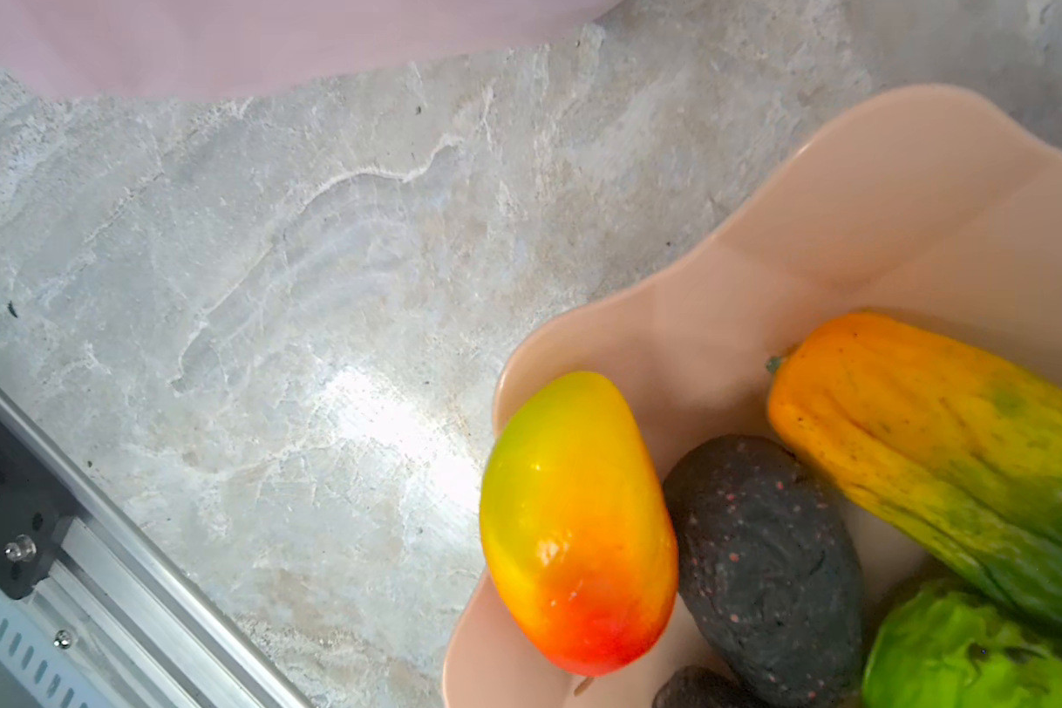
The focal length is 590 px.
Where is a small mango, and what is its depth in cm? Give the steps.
Pixel: (578, 530)
Edge pixels: (528, 400), (625, 666)
Size in pixels = √((625 - 528)² + (666 - 400)²) = 283 px
Real size ≈ 7.0 cm
Distance from the camera = focal length × real size / size in pixels = 590 × 7.0 / 283 = 14.6 cm
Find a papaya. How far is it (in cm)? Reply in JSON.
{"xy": [1038, 498], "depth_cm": 13.6}
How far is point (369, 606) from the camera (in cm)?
26.3
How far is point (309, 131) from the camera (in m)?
0.235
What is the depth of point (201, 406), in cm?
27.2
